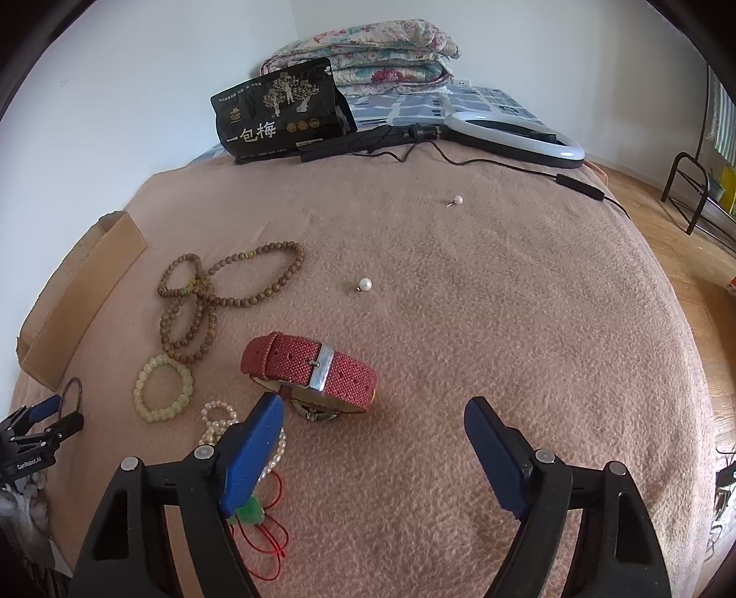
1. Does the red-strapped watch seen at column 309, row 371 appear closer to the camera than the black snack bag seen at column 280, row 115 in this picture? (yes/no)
Yes.
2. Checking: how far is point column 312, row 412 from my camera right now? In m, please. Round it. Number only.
0.14
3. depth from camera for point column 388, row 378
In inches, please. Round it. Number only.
6
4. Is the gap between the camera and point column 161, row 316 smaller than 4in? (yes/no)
No.
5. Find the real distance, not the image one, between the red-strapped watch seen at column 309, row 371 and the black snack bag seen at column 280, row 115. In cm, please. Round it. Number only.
43
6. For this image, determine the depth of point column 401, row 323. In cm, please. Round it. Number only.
17
